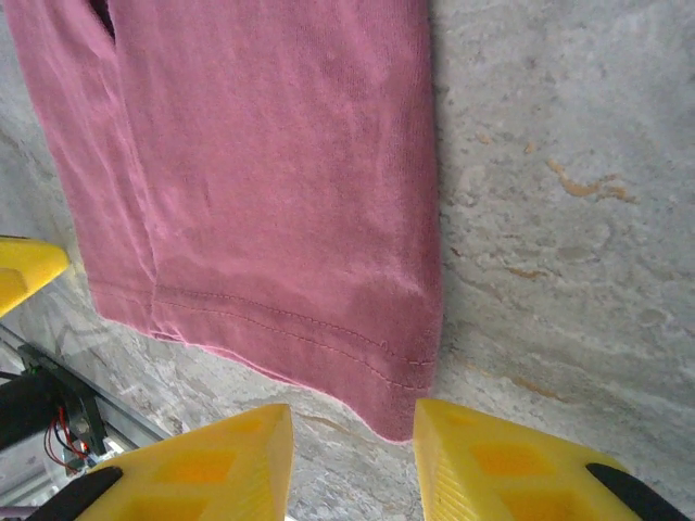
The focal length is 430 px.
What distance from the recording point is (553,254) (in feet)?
0.279

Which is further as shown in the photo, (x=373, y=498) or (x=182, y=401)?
(x=182, y=401)

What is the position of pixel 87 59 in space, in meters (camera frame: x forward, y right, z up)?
(0.175, -0.109, 0.084)

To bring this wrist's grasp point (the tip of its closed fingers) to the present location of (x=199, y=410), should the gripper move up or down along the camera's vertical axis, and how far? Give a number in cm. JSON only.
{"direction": "down", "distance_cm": 4.4}

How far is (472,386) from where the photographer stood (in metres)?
0.107

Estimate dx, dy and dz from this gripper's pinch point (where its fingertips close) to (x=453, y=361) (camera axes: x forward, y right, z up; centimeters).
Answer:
(1.5, 2.6, 0.9)

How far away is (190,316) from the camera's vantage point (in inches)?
6.47

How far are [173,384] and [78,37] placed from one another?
0.572 ft

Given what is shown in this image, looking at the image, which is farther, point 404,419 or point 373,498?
point 373,498

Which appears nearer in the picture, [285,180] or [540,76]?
[540,76]

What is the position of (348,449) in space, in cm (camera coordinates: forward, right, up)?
(14.9, 0.0, -6.7)

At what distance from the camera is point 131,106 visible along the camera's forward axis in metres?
0.155

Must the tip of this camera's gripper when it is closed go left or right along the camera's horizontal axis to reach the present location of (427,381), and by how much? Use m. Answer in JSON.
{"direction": "right", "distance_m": 0.019}

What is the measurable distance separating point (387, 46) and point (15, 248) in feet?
0.973

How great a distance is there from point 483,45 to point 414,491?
0.126 metres

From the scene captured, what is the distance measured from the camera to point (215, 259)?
0.156 meters

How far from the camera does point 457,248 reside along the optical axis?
9.8 cm

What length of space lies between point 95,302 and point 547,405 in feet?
0.790

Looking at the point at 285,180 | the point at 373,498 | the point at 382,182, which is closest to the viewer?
the point at 382,182

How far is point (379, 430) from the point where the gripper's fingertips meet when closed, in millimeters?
25

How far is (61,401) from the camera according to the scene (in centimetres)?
40.6

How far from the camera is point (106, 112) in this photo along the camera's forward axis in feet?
0.590

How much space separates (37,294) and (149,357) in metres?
0.219

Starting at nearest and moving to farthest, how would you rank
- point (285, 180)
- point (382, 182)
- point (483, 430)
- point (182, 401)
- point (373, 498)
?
point (483, 430)
point (382, 182)
point (285, 180)
point (373, 498)
point (182, 401)

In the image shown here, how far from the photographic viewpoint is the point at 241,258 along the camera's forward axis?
14.6cm

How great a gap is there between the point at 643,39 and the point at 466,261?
51mm

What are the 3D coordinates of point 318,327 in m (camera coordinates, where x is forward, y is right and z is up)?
(0.129, -0.009, -0.020)
